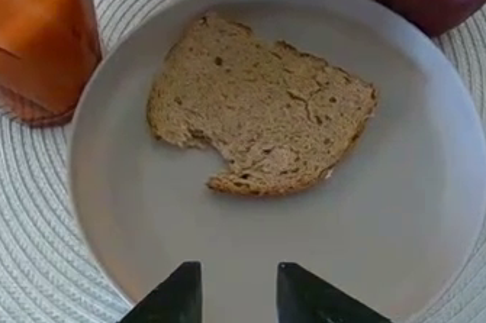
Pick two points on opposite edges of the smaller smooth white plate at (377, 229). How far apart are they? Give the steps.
Physical size: about 18.1 cm
Edges: (78, 223), (472, 104)
Apparent size = sqrt((472 - 78)^2 + (223 - 104)^2) = 412 px
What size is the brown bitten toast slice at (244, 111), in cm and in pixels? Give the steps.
Physical size: about 9.6 cm
Edges: (161, 69), (338, 160)
Apparent size = sqrt((338 - 161)^2 + (160 - 69)^2) = 199 px
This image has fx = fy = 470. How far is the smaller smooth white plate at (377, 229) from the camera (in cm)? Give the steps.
Distance = focal length * physical size / apparent size = 470 * 18.1 / 412 = 20.6 cm
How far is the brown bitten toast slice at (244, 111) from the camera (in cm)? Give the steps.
Distance = focal length * physical size / apparent size = 470 * 9.6 / 199 = 22.7 cm
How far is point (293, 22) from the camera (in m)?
0.240
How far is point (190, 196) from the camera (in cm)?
22.1
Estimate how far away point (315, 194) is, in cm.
21.6
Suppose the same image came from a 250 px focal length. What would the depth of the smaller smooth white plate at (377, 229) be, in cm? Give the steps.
Distance = focal length * physical size / apparent size = 250 * 18.1 / 412 = 11.0 cm
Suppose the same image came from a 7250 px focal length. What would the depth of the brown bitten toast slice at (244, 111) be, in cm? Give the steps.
Distance = focal length * physical size / apparent size = 7250 * 9.6 / 199 = 349.7 cm
